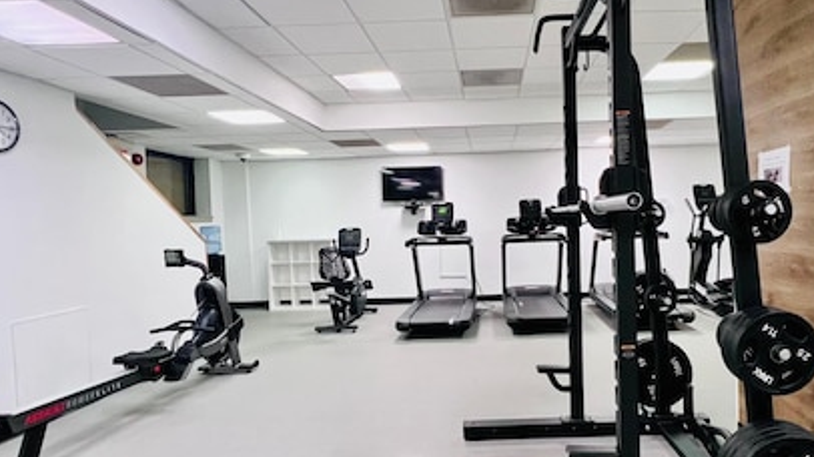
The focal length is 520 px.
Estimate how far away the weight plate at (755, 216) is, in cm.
198.1
